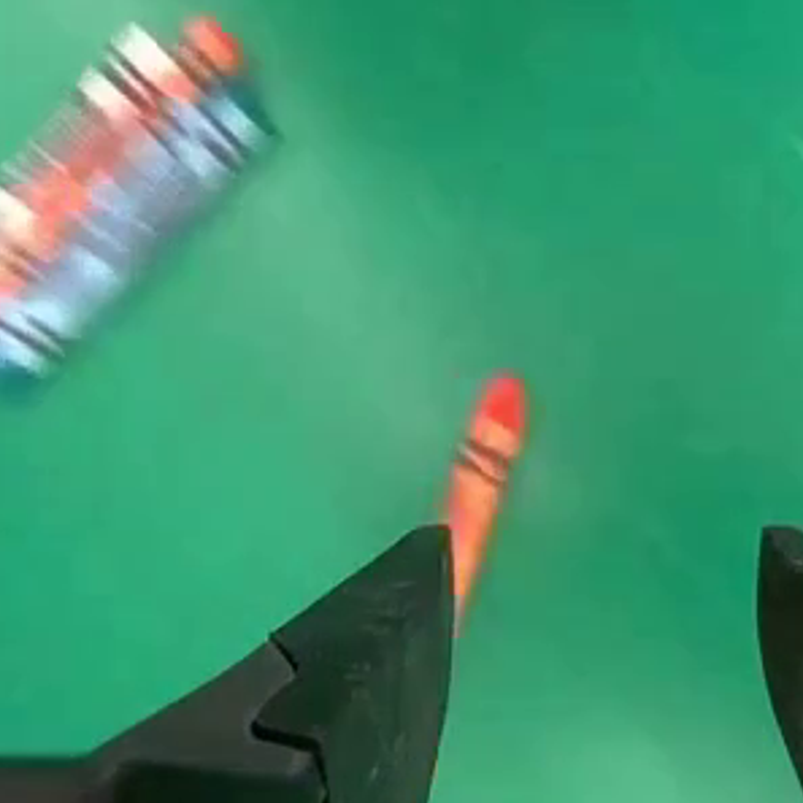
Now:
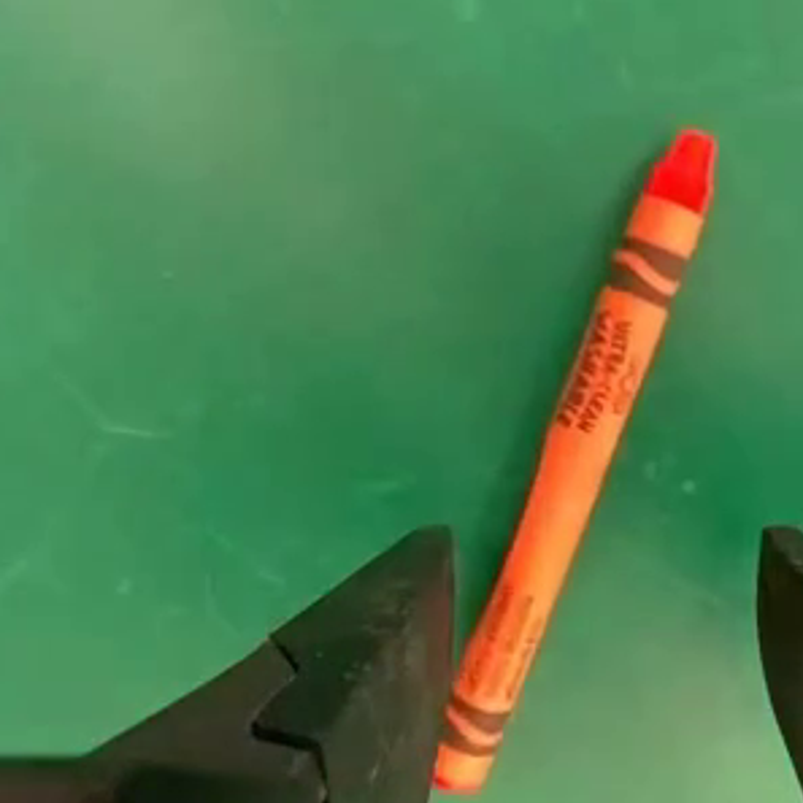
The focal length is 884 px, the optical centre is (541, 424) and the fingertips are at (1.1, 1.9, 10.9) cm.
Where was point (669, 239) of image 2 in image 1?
[490, 442]
